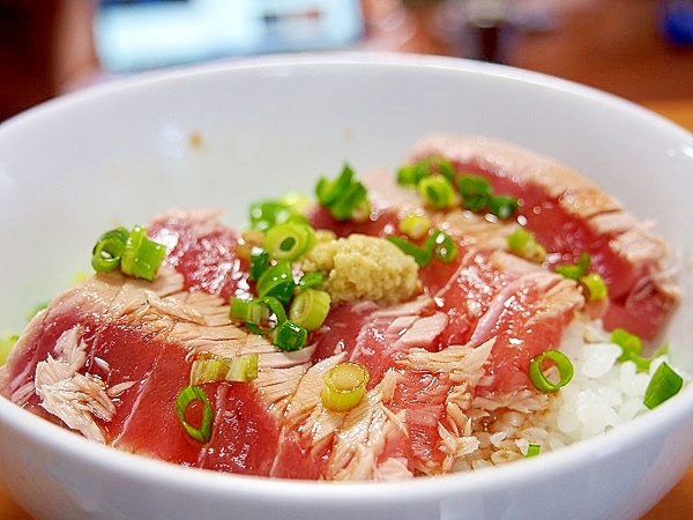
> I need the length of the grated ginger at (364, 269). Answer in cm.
2.4 centimeters
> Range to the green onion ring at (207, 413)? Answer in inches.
9.0 inches
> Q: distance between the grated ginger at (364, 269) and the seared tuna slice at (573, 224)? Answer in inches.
2.5 inches
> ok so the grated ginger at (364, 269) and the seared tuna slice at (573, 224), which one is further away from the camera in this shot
The seared tuna slice
